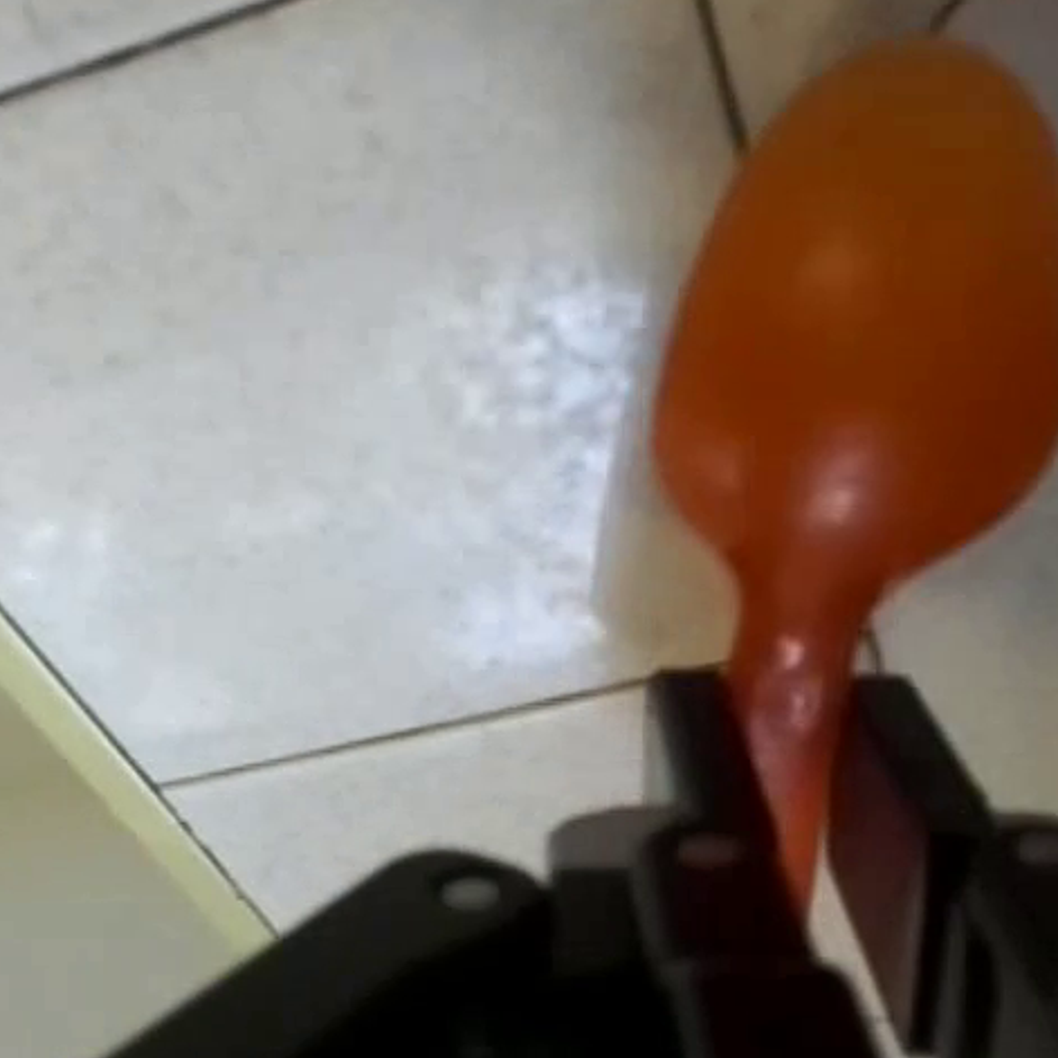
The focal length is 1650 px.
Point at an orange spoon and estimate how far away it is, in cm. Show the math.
Location: (879, 293)
Edge pixels: (664, 360), (982, 532)
Span in pixels = √((982 - 664)² + (532 - 360)²) = 362 px
Actual span ≈ 3.4 cm
Distance = focal length · actual span / span in pixels = 1650 · 3.4 / 362 = 15.5 cm
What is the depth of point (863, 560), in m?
0.154
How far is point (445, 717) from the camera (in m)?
0.233
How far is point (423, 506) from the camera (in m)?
0.202
